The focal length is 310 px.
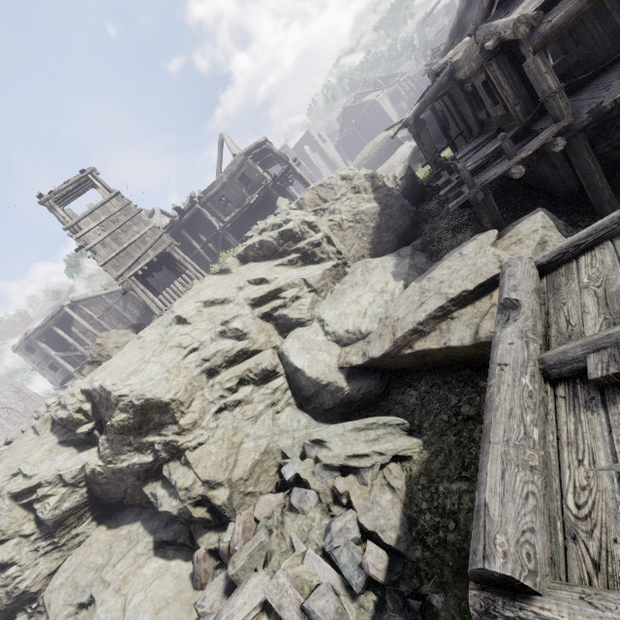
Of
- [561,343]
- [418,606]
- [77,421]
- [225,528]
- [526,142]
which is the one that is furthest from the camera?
[77,421]

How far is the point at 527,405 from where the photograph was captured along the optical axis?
3109 mm

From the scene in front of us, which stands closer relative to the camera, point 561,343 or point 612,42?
point 561,343

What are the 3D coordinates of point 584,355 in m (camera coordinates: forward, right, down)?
(3.14, 2.78, 0.46)

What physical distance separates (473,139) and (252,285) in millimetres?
11766

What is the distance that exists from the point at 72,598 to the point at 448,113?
88.6ft

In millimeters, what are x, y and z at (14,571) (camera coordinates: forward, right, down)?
(9164, -8749, 7718)

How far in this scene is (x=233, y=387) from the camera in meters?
9.81

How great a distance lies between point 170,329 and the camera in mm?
11023

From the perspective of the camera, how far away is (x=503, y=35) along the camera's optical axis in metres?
7.71

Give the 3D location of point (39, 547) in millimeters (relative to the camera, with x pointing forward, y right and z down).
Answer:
(9562, -8352, 7336)

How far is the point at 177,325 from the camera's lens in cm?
1110

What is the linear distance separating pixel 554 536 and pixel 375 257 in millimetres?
14248

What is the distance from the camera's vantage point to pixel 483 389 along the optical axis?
710 cm

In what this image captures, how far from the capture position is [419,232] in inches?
662

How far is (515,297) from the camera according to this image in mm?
4305

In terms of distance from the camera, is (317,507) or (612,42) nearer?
(317,507)

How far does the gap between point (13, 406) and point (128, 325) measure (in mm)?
20170

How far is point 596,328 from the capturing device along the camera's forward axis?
3.27 m

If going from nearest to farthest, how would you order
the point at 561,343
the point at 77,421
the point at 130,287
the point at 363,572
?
the point at 561,343, the point at 363,572, the point at 77,421, the point at 130,287

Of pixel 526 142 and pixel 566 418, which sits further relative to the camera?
pixel 526 142

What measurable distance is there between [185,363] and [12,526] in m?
7.02

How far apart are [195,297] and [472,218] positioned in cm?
1221
